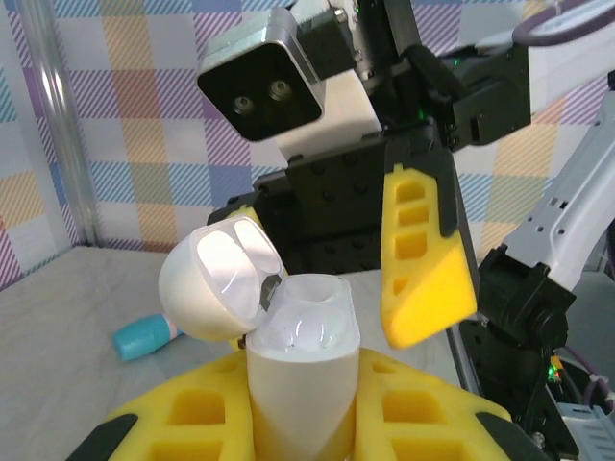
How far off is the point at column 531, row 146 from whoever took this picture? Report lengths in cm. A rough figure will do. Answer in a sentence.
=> From the viewpoint of this photo, the point at column 531, row 146 is 63cm away.
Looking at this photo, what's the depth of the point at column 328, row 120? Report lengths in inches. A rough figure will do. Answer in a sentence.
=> Relative to the camera, the point at column 328, row 120 sits at a depth of 7in.
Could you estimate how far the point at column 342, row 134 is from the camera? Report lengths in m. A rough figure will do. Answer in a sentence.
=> The camera is separated from the point at column 342, row 134 by 0.18m.
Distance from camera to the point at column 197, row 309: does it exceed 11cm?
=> no
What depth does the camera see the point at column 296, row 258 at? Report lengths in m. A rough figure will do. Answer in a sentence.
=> The z-distance from the camera to the point at column 296, row 258 is 0.20m.
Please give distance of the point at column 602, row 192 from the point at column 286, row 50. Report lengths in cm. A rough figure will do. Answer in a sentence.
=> The point at column 602, row 192 and the point at column 286, row 50 sit about 35cm from each other.
